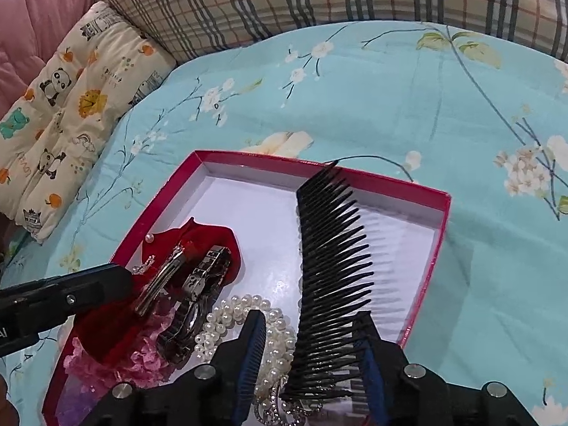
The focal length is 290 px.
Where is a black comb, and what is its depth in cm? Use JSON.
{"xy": [337, 263], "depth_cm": 15.9}
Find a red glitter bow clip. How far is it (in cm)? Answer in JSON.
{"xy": [106, 330], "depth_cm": 13.3}
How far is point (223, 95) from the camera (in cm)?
28.6
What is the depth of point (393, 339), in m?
0.134
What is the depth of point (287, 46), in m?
0.276
